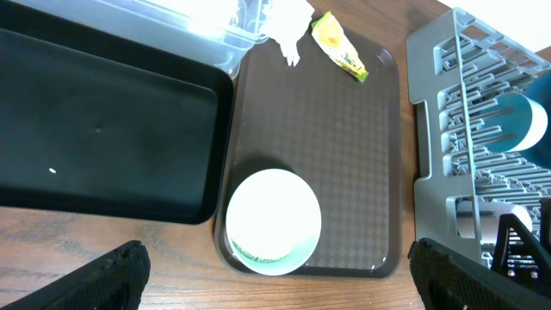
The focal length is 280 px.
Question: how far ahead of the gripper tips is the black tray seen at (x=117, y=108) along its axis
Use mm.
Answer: 235 mm

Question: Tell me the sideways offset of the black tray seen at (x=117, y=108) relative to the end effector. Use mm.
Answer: Left 182 mm

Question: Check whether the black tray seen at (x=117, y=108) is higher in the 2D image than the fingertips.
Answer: Yes

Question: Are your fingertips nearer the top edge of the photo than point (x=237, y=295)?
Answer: Yes

